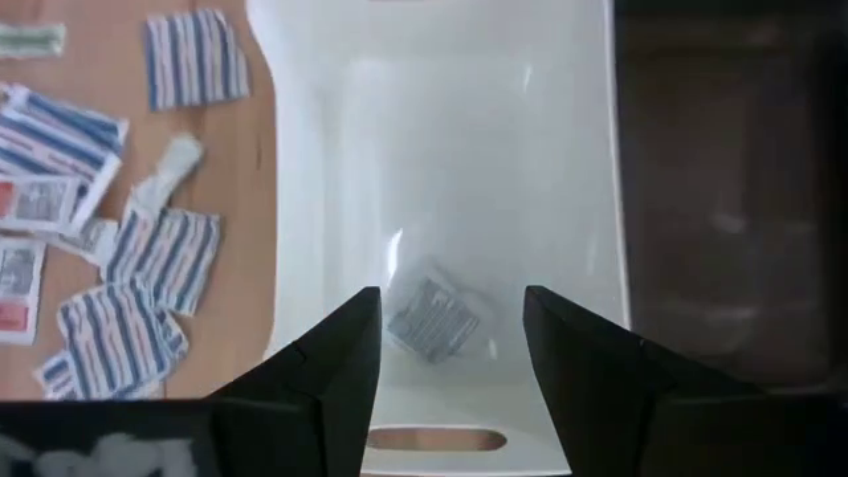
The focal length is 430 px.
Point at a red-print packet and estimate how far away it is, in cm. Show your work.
Location: (21, 251)
Endpoints: (23, 239), (23, 343)
Size in the image = 343 - 239 = 104 px
Actual size ≈ 6.2 cm
Distance from the camera = focal length × actual size / size in the image = 430 × 6.2 / 104 = 25.6 cm
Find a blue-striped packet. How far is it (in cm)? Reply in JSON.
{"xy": [199, 77], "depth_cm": 25.3}
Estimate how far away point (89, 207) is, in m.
0.243
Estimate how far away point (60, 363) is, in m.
0.249
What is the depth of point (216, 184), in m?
0.249
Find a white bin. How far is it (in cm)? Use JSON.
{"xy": [448, 163], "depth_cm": 23.7}
